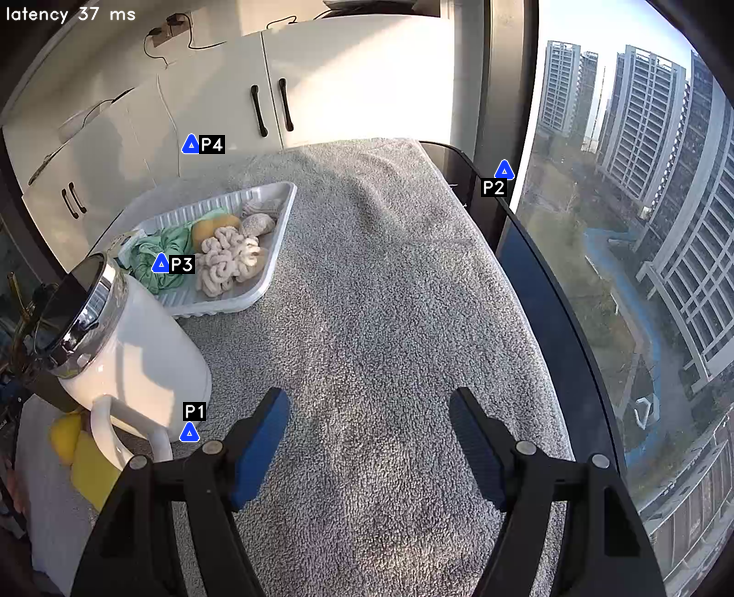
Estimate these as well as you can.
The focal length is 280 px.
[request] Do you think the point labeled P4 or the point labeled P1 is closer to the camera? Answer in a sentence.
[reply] The point labeled P1 is closest.
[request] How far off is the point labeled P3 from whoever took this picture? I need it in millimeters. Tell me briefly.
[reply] Roughly 223 millimeters.
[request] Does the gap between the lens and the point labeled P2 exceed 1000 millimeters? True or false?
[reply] False
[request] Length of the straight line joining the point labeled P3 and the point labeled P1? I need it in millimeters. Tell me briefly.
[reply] 173 millimeters or so.
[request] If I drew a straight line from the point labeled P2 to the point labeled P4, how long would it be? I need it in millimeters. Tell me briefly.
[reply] Around 741 millimeters.
